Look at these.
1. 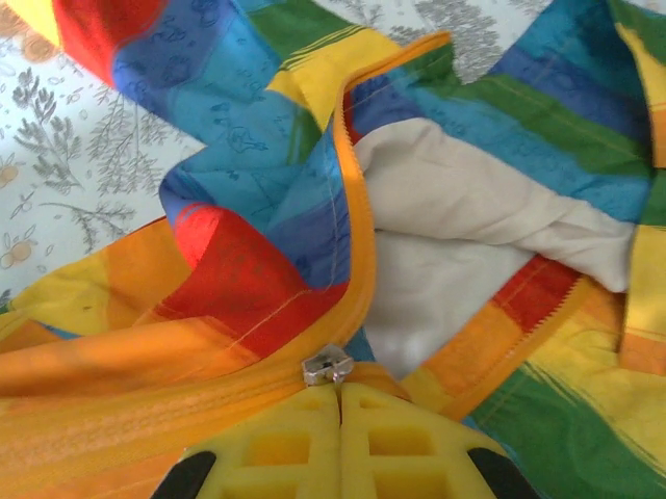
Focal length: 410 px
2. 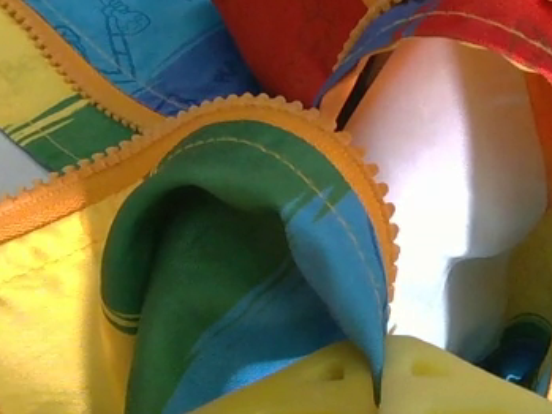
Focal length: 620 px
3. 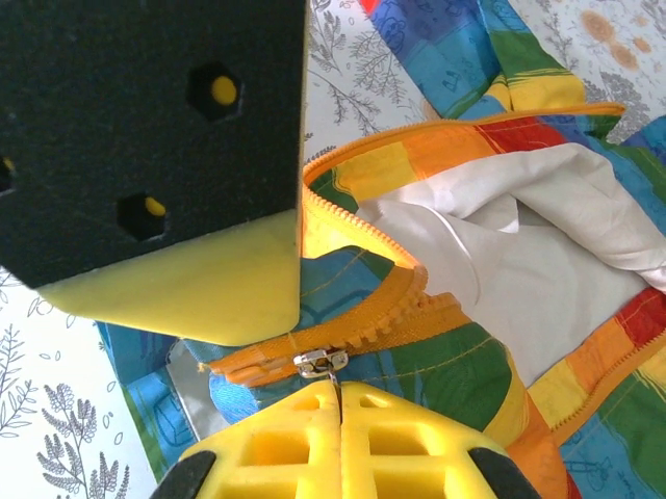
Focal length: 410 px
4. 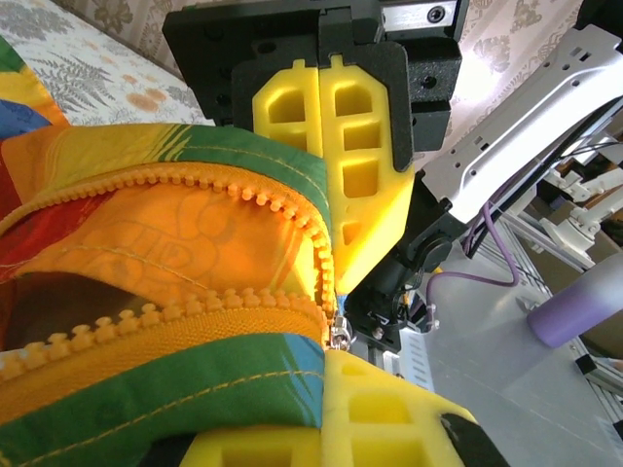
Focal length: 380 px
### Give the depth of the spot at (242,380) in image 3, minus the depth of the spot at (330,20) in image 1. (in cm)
-18.1 cm

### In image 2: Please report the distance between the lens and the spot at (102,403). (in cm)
14.3 cm

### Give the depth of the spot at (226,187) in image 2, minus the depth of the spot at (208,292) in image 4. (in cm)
2.3 cm

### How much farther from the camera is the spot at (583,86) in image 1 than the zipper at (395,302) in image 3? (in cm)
15.2 cm

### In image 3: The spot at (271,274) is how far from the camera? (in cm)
6.3 cm

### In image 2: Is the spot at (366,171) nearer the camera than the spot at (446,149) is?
yes

